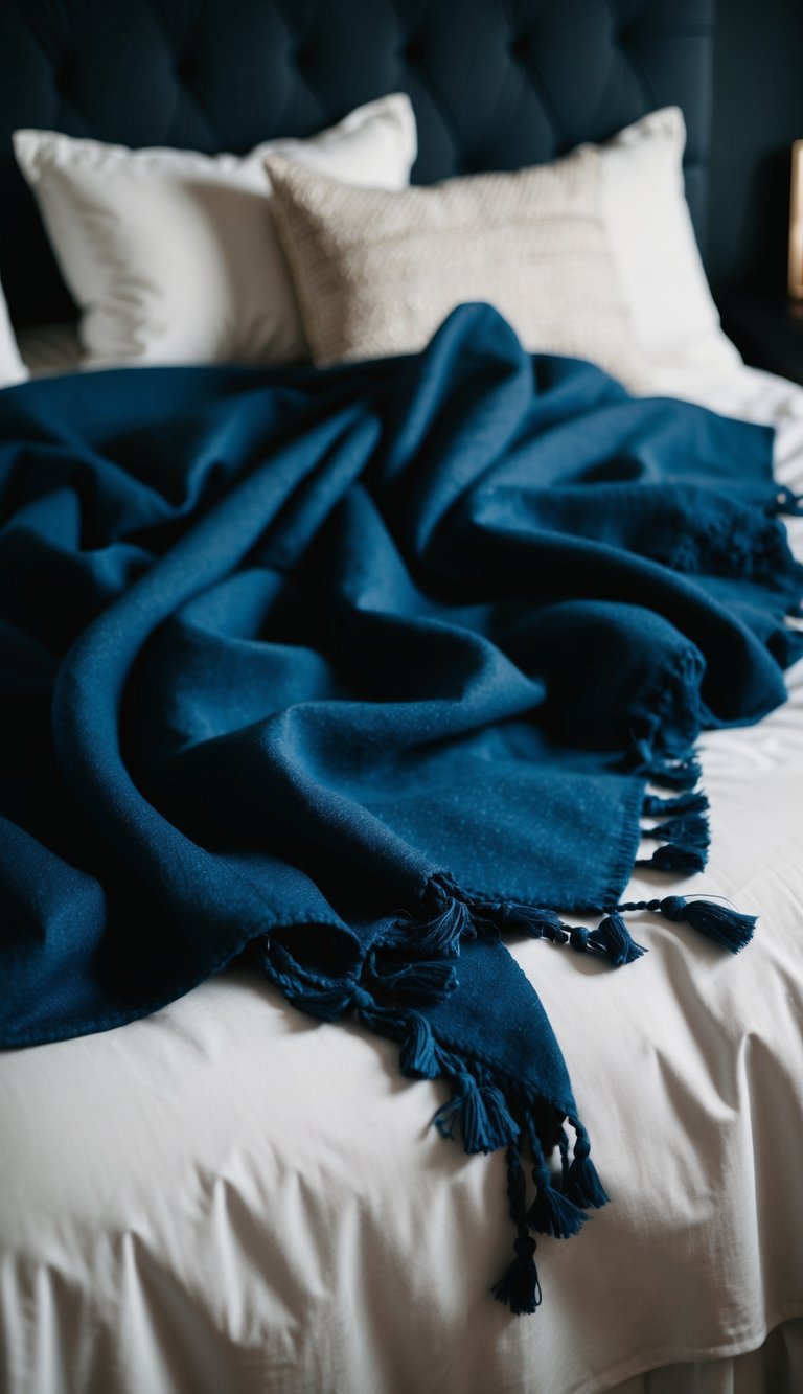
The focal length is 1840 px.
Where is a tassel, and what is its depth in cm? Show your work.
Location: (523, 1246)
Edge pixels: (514, 1143), (522, 1315)
Size in the image = √((522 − 514)² + (1315 − 1143)²) = 172 px
True size ≈ 11.0 cm
Depth = focal length × true size ÷ size in the image = 1840 × 11.0 ÷ 172 = 117.7 cm
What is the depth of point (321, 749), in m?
1.402
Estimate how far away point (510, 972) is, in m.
1.249
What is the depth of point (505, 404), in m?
1.733
